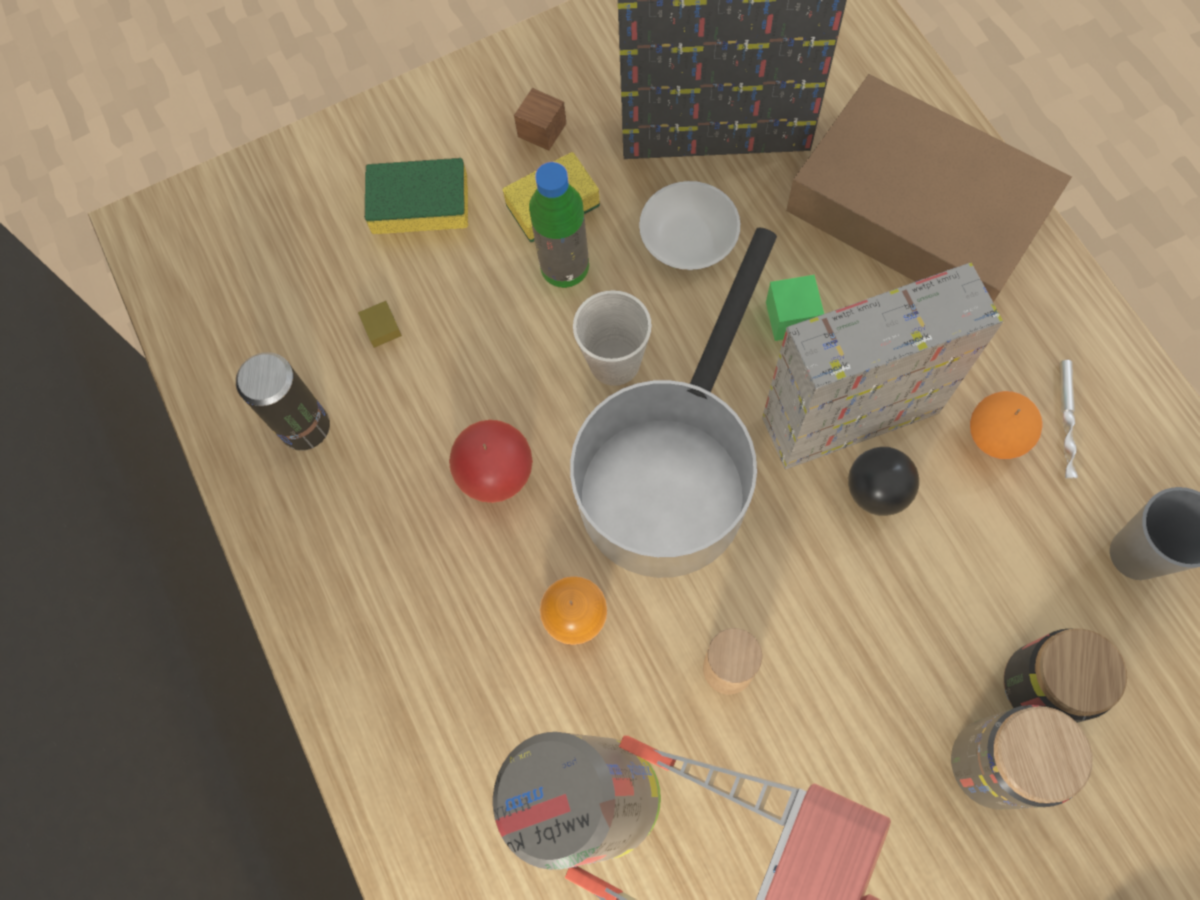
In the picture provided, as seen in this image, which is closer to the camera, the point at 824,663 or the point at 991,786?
the point at 991,786

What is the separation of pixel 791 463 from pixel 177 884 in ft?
2.123

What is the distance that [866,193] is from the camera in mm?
1116

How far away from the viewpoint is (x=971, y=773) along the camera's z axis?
0.929 meters

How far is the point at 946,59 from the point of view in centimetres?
210.3

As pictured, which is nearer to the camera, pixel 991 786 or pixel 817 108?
pixel 991 786

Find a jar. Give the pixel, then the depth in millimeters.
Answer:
(1067, 674), 916 millimeters

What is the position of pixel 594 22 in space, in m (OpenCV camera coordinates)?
(-0.006, -0.500, 1.278)

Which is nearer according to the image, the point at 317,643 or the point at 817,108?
the point at 317,643

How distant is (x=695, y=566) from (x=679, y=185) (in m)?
0.417

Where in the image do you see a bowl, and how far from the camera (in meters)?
(689,225), 1.179 meters

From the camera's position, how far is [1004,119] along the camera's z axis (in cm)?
205.3

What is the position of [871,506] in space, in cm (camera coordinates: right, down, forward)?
(25.6, 5.3, 102.8)

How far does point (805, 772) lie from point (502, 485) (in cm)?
38.4

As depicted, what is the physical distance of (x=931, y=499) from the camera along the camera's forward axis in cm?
107.2

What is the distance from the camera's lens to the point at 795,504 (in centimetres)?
107.6

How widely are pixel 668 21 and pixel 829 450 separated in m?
0.435

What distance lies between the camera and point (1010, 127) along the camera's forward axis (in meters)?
2.047

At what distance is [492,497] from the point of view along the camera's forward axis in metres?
1.044
